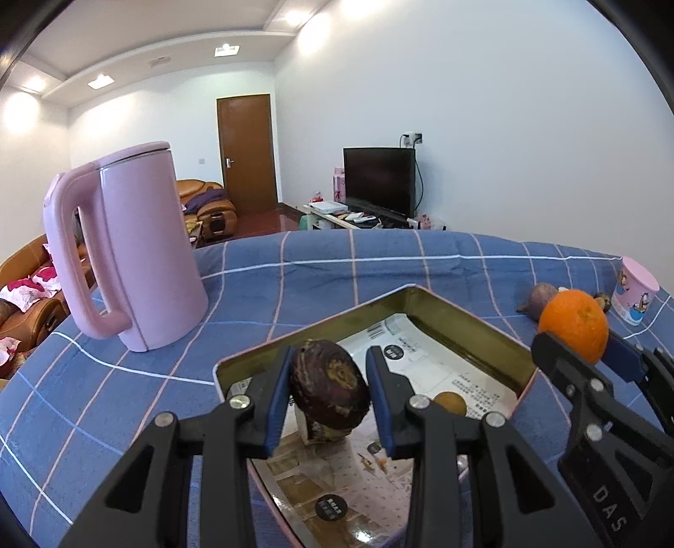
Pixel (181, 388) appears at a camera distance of 19cm.
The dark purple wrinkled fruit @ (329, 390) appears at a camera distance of 9cm.
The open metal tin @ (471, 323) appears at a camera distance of 20cm.
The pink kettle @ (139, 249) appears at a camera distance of 20cm.
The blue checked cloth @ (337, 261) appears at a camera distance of 32cm.
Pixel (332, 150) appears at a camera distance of 235cm.
